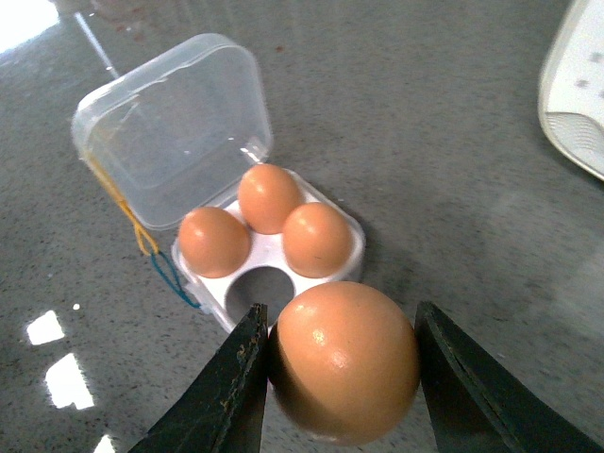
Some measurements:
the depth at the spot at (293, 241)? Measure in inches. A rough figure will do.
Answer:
Approximately 8 inches.
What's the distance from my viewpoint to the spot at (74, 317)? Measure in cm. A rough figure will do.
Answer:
27 centimeters from the camera.
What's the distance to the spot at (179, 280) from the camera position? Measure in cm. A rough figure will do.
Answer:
It's 27 centimeters away.
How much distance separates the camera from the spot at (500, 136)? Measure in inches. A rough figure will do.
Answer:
12 inches.
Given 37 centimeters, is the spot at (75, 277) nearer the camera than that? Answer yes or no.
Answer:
yes
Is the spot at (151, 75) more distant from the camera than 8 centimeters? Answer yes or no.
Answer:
yes
